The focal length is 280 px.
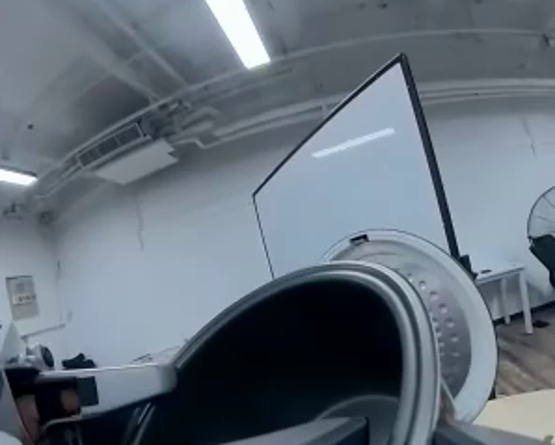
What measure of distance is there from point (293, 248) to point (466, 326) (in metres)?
1.137

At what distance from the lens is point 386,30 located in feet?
9.491

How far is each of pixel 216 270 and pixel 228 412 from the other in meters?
3.317

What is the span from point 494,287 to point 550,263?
70.1cm

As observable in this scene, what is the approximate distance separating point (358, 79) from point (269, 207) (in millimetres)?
2264

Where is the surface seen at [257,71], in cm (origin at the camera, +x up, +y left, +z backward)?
(153.9, 27.8, -297.7)

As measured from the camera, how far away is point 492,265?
2430 millimetres

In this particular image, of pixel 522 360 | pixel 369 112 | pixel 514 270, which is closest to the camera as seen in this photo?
pixel 369 112

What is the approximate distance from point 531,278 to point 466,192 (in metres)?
1.308

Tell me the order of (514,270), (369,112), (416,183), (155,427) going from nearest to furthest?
(155,427) < (416,183) < (369,112) < (514,270)

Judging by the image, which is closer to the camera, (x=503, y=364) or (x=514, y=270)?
(x=503, y=364)

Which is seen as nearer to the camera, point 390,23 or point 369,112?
point 369,112

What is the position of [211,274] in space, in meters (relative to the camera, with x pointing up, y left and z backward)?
(-0.581, 0.783, -3.434)

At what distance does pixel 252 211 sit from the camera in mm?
3404

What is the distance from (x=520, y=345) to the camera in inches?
66.12

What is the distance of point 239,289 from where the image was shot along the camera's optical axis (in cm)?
330.7

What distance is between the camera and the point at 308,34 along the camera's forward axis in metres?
2.963

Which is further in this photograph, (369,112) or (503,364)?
(503,364)

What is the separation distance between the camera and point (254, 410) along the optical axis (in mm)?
192

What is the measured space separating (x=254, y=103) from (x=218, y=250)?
1.680 metres

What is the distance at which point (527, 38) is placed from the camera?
1889mm

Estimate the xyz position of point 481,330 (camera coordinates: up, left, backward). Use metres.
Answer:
(-0.098, -0.183, -0.198)

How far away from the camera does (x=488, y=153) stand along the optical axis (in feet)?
8.691
